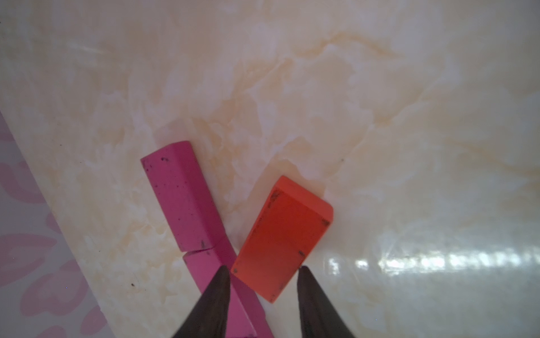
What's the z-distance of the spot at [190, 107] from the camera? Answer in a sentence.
From the viewpoint of this photo, the spot at [190, 107] is 0.106 metres away.
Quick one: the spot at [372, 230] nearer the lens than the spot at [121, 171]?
Yes.
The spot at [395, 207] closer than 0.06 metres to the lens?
No.
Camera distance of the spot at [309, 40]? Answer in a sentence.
From the viewpoint of this photo, the spot at [309, 40] is 0.079 metres away.
